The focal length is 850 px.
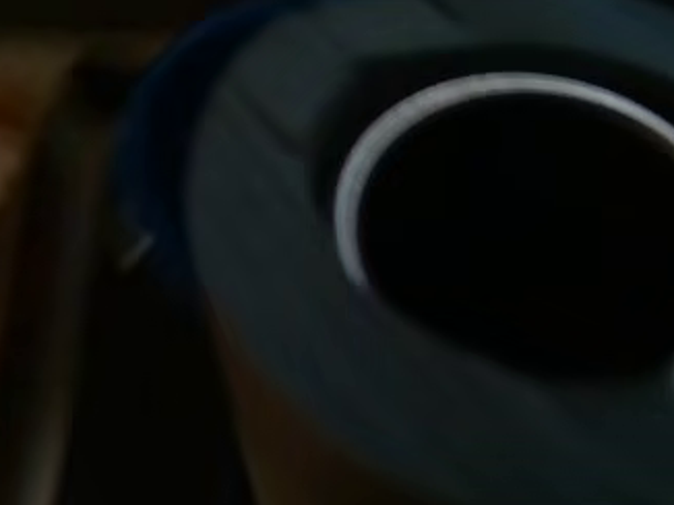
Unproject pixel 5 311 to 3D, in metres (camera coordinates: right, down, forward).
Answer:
(-0.273, 0.048, 0.691)

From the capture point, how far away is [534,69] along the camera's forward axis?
0.052m

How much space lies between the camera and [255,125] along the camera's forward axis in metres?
0.049

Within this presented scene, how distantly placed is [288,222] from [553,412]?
0.054 ft

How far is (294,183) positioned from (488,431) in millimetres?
17

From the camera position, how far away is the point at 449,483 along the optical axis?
38 mm

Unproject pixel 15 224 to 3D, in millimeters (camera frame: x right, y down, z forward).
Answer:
(-271, -24, 706)

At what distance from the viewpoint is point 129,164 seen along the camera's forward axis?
62.4 centimetres

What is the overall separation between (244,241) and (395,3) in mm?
21

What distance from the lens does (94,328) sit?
83.5 centimetres

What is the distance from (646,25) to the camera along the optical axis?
0.054 metres

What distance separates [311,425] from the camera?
4.0 cm

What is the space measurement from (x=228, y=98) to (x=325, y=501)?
2.4 centimetres

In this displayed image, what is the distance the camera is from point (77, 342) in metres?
0.830

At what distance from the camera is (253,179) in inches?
1.84

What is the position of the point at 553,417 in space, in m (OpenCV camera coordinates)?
(0.010, 0.008, 0.039)
